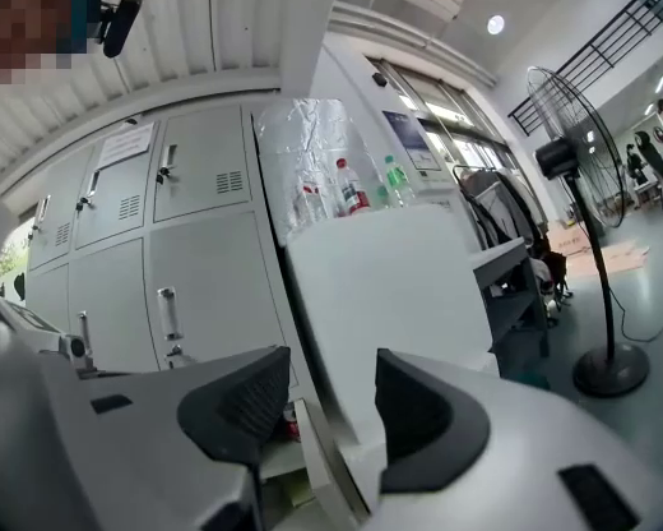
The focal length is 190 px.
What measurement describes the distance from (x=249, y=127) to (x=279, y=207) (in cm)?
29.7

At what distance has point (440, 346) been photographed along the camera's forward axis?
0.43m

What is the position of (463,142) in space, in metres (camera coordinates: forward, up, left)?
(2.246, 1.851, -2.014)

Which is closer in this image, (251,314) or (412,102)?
(251,314)

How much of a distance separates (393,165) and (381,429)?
77.5cm

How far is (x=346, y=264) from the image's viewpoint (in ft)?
1.34

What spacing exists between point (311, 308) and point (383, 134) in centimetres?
148.6

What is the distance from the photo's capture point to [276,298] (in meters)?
0.41

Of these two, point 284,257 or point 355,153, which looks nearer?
point 284,257

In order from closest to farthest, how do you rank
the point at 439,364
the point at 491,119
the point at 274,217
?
the point at 439,364 → the point at 274,217 → the point at 491,119

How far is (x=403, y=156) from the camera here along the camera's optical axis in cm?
126.5

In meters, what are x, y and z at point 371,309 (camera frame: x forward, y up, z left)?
(0.402, -0.095, -0.086)

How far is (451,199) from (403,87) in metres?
2.43

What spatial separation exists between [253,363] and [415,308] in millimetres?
426

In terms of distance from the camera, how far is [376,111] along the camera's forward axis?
1.35 metres

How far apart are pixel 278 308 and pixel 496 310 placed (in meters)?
1.18

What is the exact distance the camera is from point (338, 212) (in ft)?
1.85

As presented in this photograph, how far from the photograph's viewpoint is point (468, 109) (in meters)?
2.94

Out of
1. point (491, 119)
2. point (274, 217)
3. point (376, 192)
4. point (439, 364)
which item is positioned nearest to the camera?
point (439, 364)

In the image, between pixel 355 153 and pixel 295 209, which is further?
pixel 355 153

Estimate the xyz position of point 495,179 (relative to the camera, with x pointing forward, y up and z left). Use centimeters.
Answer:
(116.8, 67.3, -131.4)

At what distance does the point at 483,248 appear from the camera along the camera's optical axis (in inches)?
51.14

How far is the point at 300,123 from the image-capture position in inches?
25.43
